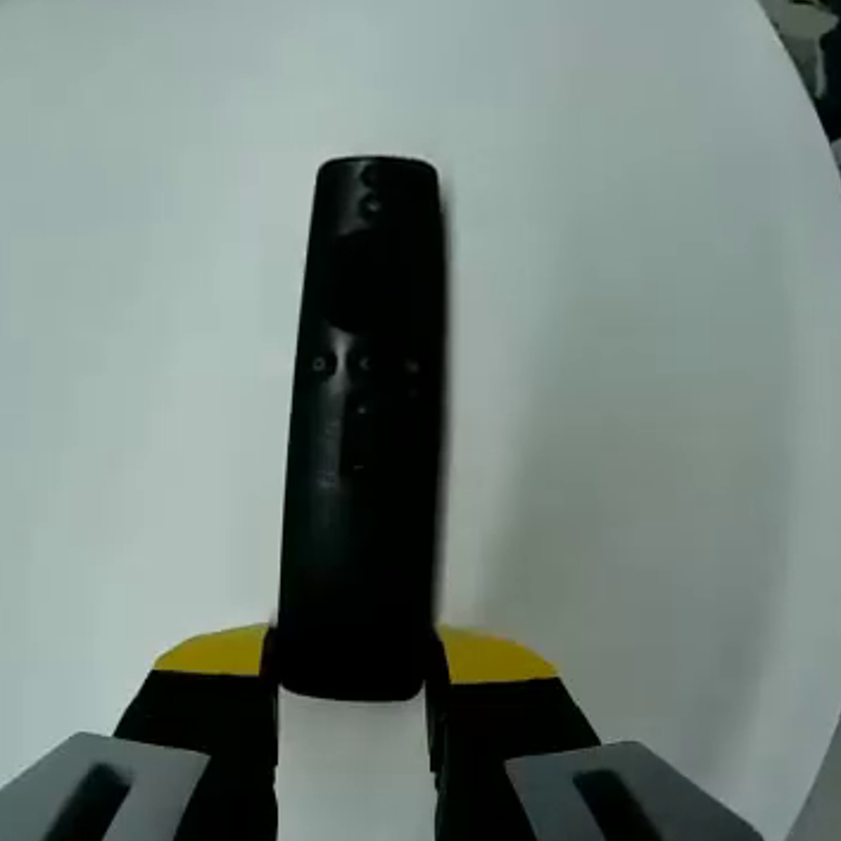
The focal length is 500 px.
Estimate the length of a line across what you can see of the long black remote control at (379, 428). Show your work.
Real span ≈ 3.6 cm
Edge pixels: (290, 425), (440, 431)
Apparent span = √((440 - 290)² + (431 - 425)²) = 150 px
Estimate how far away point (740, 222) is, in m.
0.16
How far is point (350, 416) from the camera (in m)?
0.12
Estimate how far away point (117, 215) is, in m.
0.17
